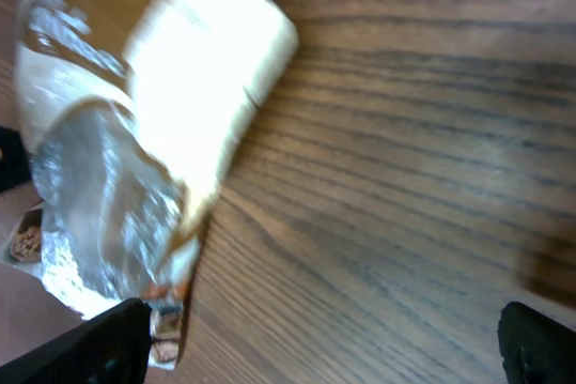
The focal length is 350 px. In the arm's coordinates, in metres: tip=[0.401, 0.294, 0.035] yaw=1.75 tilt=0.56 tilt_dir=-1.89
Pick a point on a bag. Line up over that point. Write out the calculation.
Bag: pixel (135, 182)
Spot straight below the gripper: (386, 268)
Gap right in the image ~ -0.110 m
Gap up in the image ~ 0.028 m
Image right, in the arm's axes = (cos(yaw), sin(yaw)) = (cos(1.75), sin(1.75)) = (-0.178, 0.984)
Image up, in the arm's axes = (-sin(yaw), cos(yaw)) = (-0.984, -0.178)
Move = gap right * image right + gap up * image up = -0.110 * (-0.178, 0.984) + 0.028 * (-0.984, -0.178) = (-0.008, -0.113) m
New position = tip + move = (0.401, 0.294) + (-0.008, -0.113) = (0.393, 0.181) m
Length of the move = sqrt((-0.008)**2 + (-0.113)**2) = 0.113 m
Already lined up (within 0.02 m)? 0.113 >= 0.02, so no
